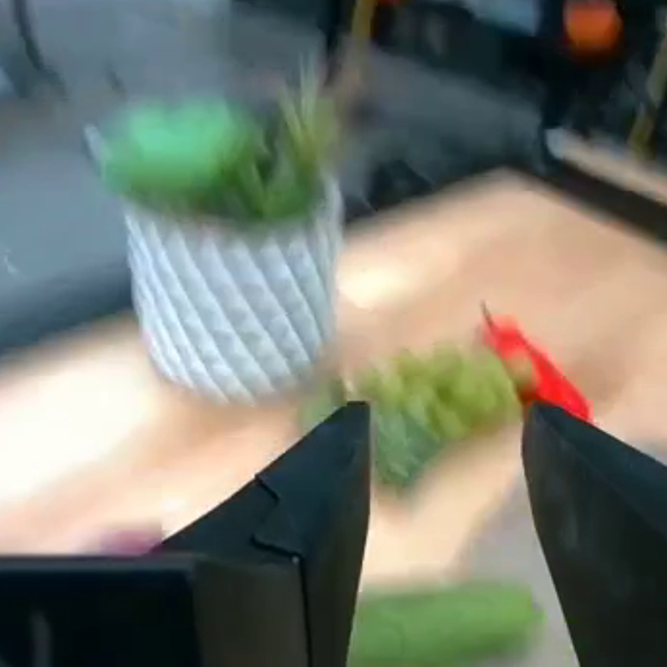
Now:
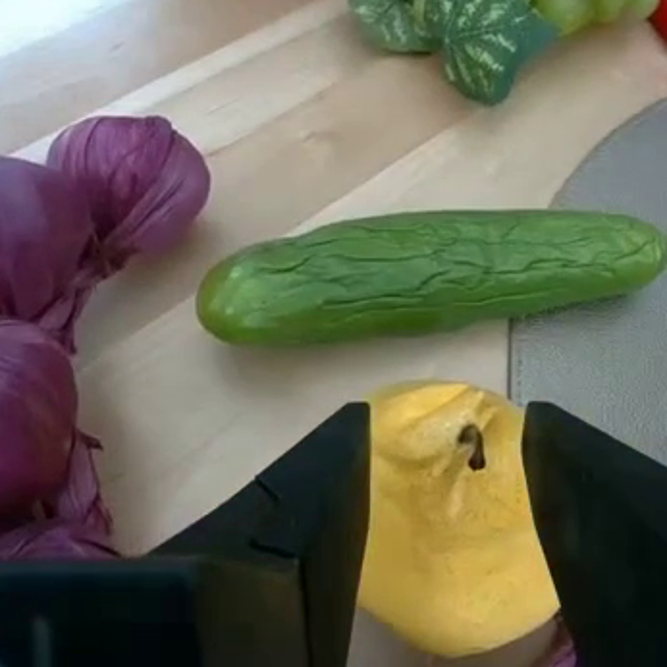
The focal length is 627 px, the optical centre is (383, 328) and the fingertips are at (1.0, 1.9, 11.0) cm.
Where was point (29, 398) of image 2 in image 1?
out of view
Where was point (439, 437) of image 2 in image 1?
out of view
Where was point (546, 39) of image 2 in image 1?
[441, 446]
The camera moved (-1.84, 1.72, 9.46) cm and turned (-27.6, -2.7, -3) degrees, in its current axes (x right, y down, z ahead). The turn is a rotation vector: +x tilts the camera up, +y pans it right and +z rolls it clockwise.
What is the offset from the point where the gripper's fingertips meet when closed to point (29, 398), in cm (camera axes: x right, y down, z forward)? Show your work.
Match in image 1: out of view, so can't triangulate
Depth ≈ 15.9 cm
Right of the camera = (x − centre x) × depth ÷ focal length = (29 − 383) × 15.9 ÷ 627 = -9.0 cm
Down from the camera = (y − centre y) × depth ÷ focal length = (398 − 328) × 15.9 ÷ 627 = 1.8 cm
From the fingertips = (right, down, depth) − fingertips = (-9.0, 1.8, 15.9) − (1.0, 1.9, 11.0) = (-10.0, -0.1, 4.9) cm
If I closed now, would that point be between the fingertips? no
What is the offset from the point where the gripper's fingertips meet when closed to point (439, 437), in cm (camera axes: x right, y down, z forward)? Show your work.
Match in image 1: out of view, so can't triangulate
Depth ≈ 13.2 cm
Right of the camera = (x − centre x) × depth ÷ focal length = (439 − 383) × 13.2 ÷ 627 = 1.2 cm
Down from the camera = (y − centre y) × depth ÷ focal length = (437 − 328) × 13.2 ÷ 627 = 2.3 cm
From the fingertips = (right, down, depth) − fingertips = (1.2, 2.3, 13.2) − (1.0, 1.9, 11.0) = (0.2, 0.4, 2.2) cm
If I closed now, would that point be between the fingertips? no
